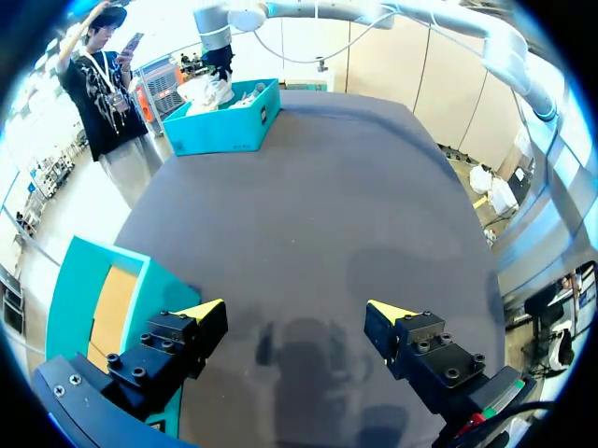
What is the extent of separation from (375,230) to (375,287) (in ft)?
0.386

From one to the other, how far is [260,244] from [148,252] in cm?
26.2

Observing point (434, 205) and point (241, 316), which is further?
point (434, 205)

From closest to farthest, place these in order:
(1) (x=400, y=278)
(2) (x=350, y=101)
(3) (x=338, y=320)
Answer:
(3) (x=338, y=320), (1) (x=400, y=278), (2) (x=350, y=101)

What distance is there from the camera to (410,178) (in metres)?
0.455

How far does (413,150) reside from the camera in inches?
21.23

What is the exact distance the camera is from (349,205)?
400mm

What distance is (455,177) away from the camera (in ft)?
1.542

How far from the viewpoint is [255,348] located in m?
0.248

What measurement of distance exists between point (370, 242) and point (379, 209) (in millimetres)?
89

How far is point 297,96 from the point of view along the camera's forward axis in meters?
0.824

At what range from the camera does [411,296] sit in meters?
0.284

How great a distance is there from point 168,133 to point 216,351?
0.601 m

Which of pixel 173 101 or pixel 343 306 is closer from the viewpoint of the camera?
pixel 343 306

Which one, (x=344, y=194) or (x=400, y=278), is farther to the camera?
(x=344, y=194)

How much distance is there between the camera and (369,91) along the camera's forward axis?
5.617 ft

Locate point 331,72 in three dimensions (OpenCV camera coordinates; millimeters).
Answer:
(337, -1555, 1498)

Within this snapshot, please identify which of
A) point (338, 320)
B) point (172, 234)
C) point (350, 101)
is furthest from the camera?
point (350, 101)

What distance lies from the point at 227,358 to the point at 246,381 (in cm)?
4.5

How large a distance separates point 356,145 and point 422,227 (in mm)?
317

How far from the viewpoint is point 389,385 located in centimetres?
20.1

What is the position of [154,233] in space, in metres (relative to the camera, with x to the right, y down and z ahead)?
(-0.329, 0.013, 0.370)

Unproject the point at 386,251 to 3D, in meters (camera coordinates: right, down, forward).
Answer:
(0.163, 0.043, 0.336)
